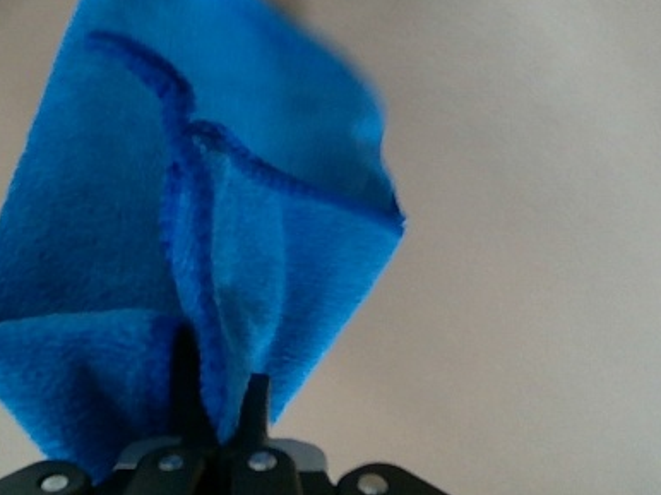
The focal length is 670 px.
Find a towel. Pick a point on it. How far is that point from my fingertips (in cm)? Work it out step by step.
Where the fingertips would meet: at (232, 438), depth ≈ 16.4 cm
Towel: at (185, 233), depth ≈ 19.4 cm
Ahead = object depth − fingertip depth = 19.4 − 16.4 = 3.0 cm
Right of the fingertips ≈ -1.5 cm
Down from the fingertips ≈ -4.9 cm
Distance = √(ahead² + right² + down²) = √(3.0² + (-1.5)² + (-4.9)²) = 5.9 cm
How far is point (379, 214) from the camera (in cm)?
25.3
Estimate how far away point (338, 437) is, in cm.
63.4
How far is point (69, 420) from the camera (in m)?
0.183
